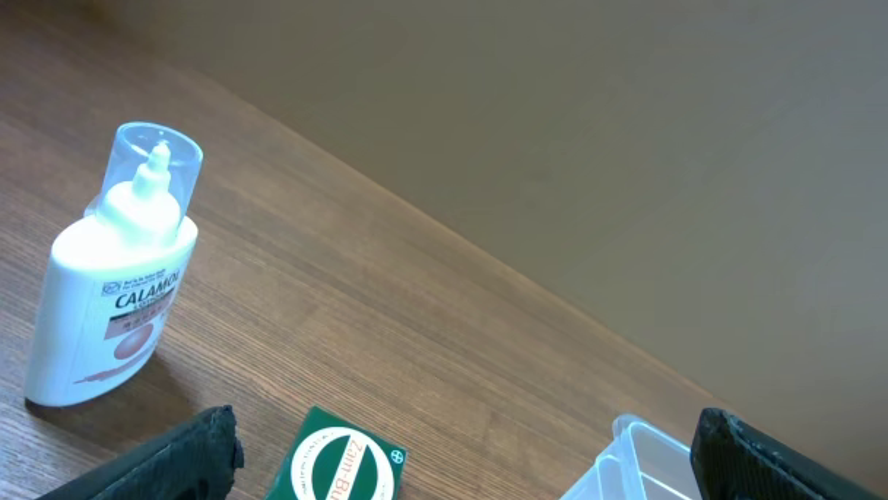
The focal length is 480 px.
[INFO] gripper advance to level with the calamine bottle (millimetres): 93
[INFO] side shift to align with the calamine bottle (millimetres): 140 left
